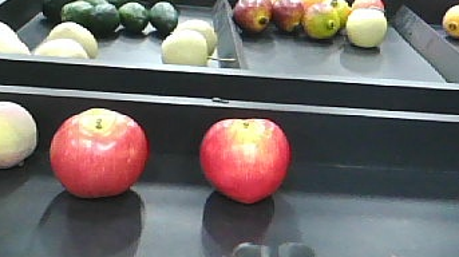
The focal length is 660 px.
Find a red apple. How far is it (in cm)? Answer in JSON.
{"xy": [98, 149], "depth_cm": 67.7}
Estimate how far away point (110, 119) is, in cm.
70.9
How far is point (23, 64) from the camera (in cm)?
89.4
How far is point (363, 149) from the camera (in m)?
0.850
